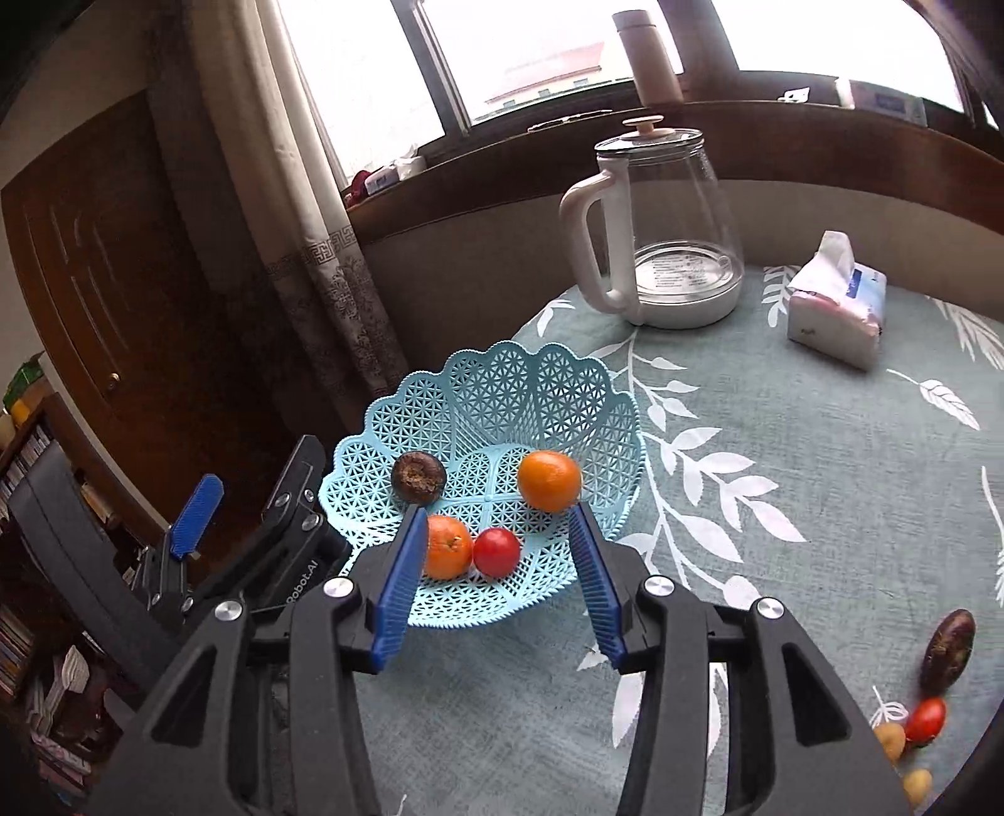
Q1. I'd like to know the width of the tomato. Reply in plain English.
A1. I'd estimate 0.028 metres.

Q2. Please compare the tomato and the dark fruit and say which is nearer to the camera. Reply in plain English.
A2. I'd say the tomato.

Q3. Do you think the basket or the desk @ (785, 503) is closer to the camera? Reply in plain English.
A3. The desk is nearer the lens.

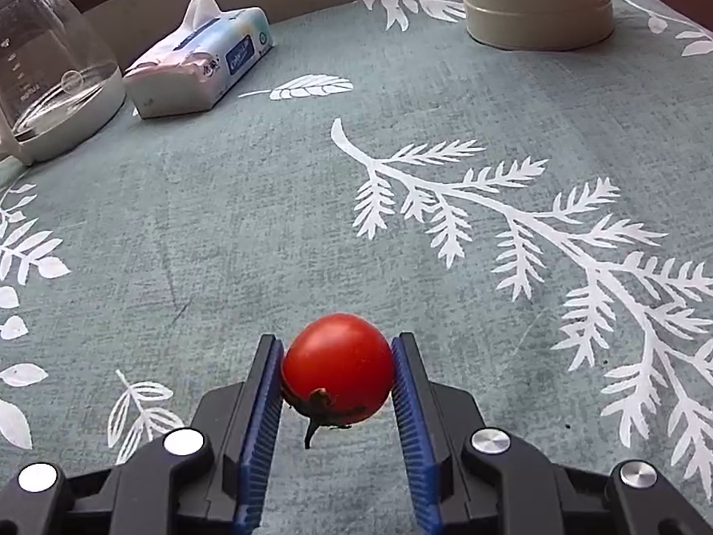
Q4. I'd like to know the width of the red cherry tomato. Reply in plain English.
A4. I'd estimate 0.026 metres.

